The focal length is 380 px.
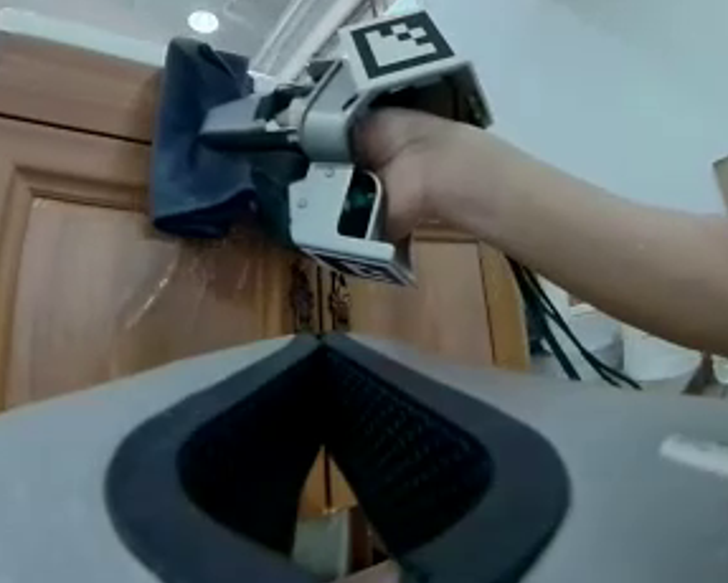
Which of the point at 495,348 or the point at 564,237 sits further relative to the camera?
the point at 495,348

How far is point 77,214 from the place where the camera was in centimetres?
21.7

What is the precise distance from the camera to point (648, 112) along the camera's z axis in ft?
6.06

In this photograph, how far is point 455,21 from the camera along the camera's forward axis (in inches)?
111.77

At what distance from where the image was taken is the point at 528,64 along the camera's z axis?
2400mm

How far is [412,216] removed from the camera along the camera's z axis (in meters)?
0.20

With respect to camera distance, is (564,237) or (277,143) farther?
(277,143)

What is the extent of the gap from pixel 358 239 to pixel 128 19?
316.36 inches

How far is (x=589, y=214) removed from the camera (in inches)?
7.16

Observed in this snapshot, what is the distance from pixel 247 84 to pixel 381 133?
15.3 centimetres

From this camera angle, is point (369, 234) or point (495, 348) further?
point (495, 348)

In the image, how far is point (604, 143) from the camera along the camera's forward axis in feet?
6.92

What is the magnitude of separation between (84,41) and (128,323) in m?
0.22

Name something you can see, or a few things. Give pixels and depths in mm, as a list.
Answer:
- cloth (204, 143): 238 mm

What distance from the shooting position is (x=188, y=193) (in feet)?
0.77

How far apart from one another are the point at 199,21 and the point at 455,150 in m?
6.76

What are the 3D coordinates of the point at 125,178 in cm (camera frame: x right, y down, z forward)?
(-16.9, -7.1, 23.1)

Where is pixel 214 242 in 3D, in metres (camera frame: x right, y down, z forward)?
(-0.112, -0.033, 0.276)
